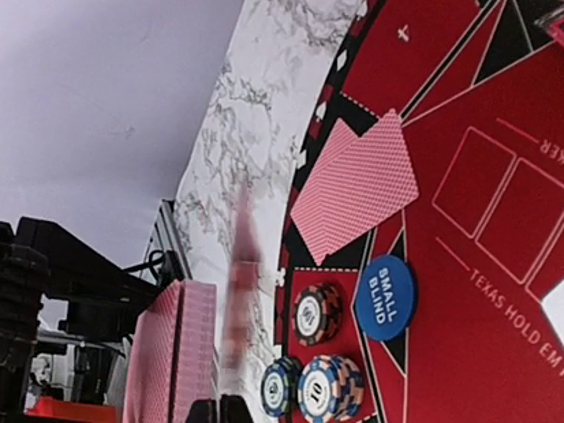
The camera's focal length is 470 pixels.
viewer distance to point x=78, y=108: 24 inches
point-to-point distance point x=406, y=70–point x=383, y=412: 8 inches
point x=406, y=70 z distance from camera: 11 inches
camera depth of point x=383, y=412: 10 inches
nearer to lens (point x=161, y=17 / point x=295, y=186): Point x=295, y=186
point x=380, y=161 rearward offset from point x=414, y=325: 2 inches
